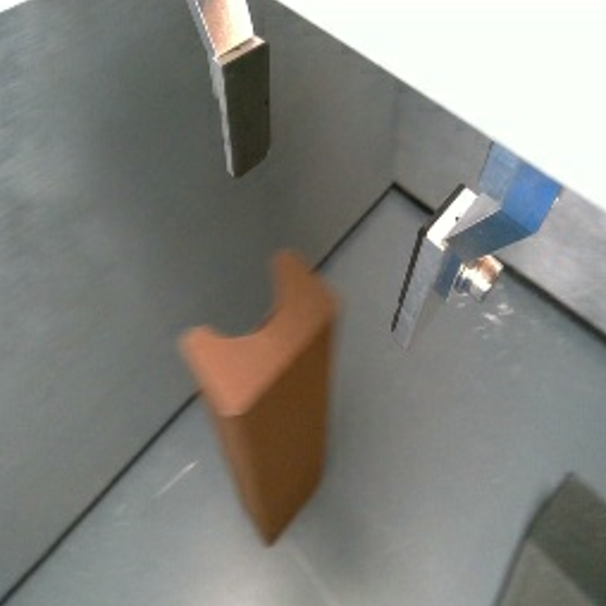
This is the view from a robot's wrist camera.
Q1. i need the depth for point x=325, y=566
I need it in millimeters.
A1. ~228 mm

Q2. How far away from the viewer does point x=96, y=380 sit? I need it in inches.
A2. ~9.3 in

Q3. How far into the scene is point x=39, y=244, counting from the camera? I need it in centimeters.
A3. ~21.8 cm

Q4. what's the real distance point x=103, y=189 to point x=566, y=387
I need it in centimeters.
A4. ~34.5 cm

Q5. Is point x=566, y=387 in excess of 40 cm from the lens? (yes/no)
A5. No

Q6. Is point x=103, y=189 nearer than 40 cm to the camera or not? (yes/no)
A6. Yes

